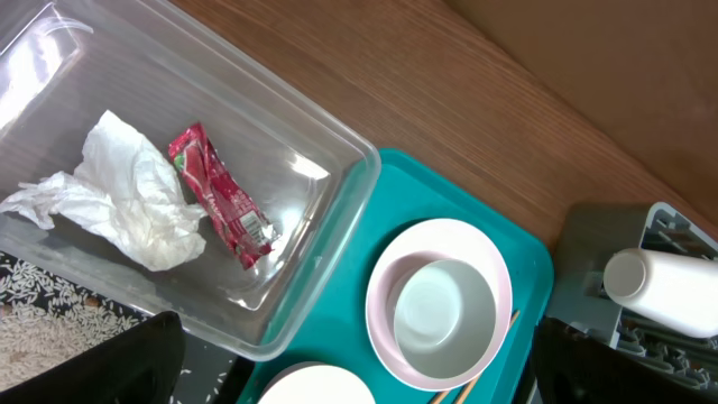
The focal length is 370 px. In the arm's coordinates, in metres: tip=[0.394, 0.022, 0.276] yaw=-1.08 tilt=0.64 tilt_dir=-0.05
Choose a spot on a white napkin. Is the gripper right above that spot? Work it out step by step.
White napkin: at (120, 198)
Going straight down, the gripper lands at: (259, 261)
Gap right in the image: about -0.109 m
Gap up in the image: about 0.051 m
Image right, in the arm's axes = (cos(yaw), sin(yaw)) = (cos(-1.08), sin(-1.08)) = (0.471, -0.882)
Image up, in the arm's axes = (-sin(yaw), cos(yaw)) = (0.882, 0.471)
Move = gap right * image right + gap up * image up = -0.109 * (0.471, -0.882) + 0.051 * (0.882, 0.471) = (-0.006, 0.120) m
Goal = tip + move = (0.394, 0.022) + (-0.006, 0.120) = (0.388, 0.142) m
Distance to move = sqrt((-0.006)^2 + 0.120^2) = 0.120 m
Lined up (within 0.02 m)? 0.120 >= 0.02, so no
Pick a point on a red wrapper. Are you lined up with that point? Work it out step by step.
Red wrapper: at (242, 226)
Going straight down, the gripper lands at: (259, 261)
Gap right in the image: about -0.014 m
Gap up in the image: about 0.031 m
Image right, in the arm's axes = (cos(yaw), sin(yaw)) = (cos(-1.08), sin(-1.08)) = (0.471, -0.882)
Image up, in the arm's axes = (-sin(yaw), cos(yaw)) = (0.882, 0.471)
Move = gap right * image right + gap up * image up = -0.014 * (0.471, -0.882) + 0.031 * (0.882, 0.471) = (0.021, 0.027) m
Goal = tip + move = (0.394, 0.022) + (0.021, 0.027) = (0.415, 0.049) m
Distance to move = sqrt(0.021^2 + 0.027^2) = 0.034 m
Lined up (within 0.02 m)? 0.034 >= 0.02, so no
